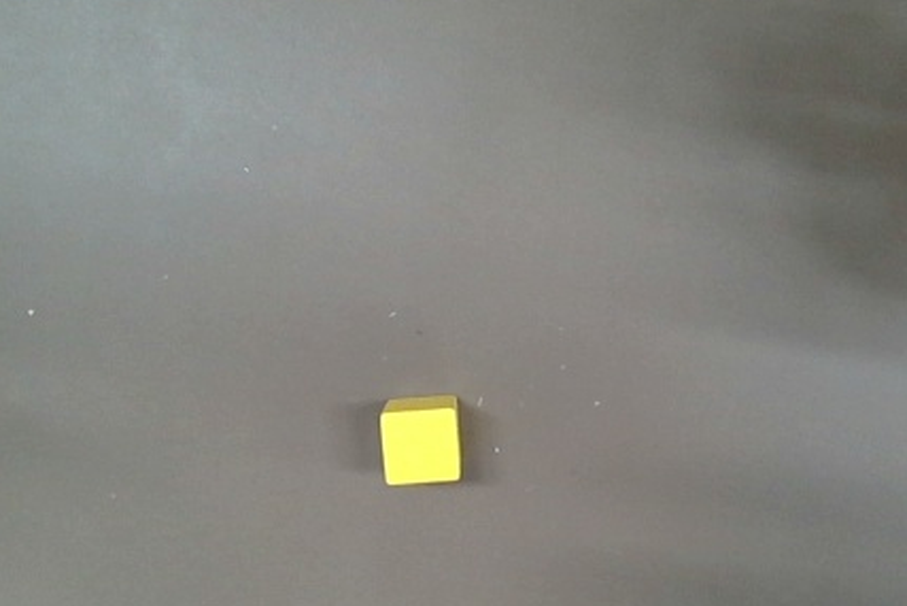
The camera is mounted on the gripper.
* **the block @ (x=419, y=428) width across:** 5.1 centimeters
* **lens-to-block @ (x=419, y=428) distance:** 54.3 centimeters
